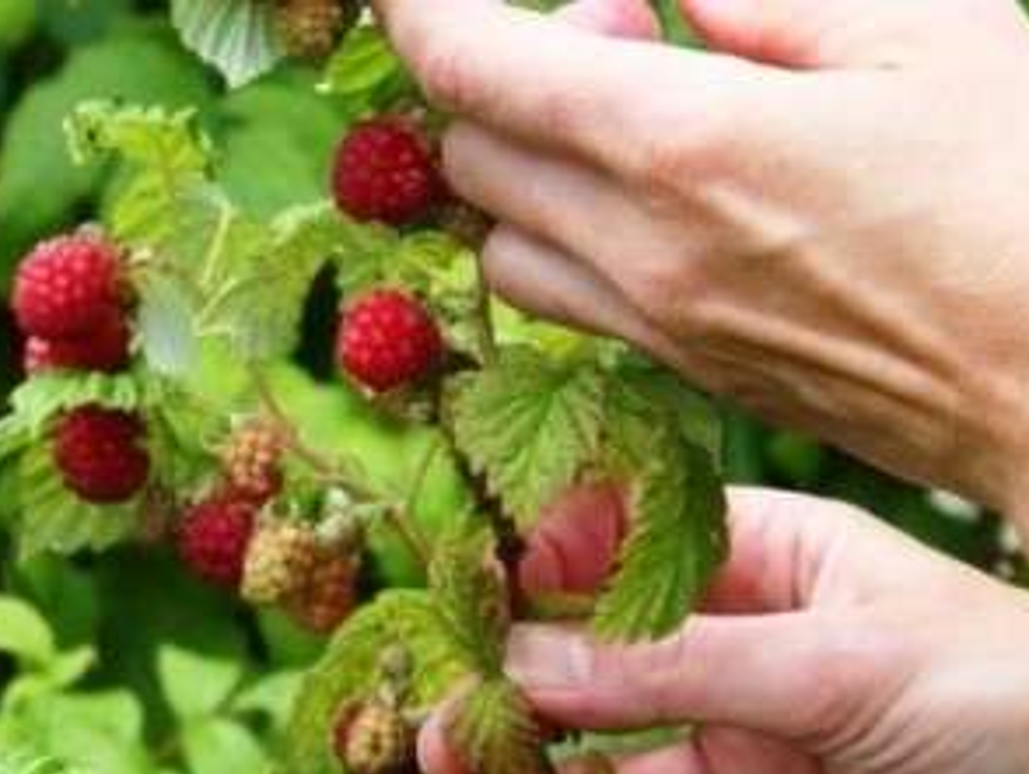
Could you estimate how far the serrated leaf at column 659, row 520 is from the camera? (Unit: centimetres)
90 centimetres.
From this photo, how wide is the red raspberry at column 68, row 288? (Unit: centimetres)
2 centimetres.
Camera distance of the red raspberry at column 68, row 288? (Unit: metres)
0.92 metres.
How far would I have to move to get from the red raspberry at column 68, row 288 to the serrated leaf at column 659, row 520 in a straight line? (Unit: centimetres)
10 centimetres.
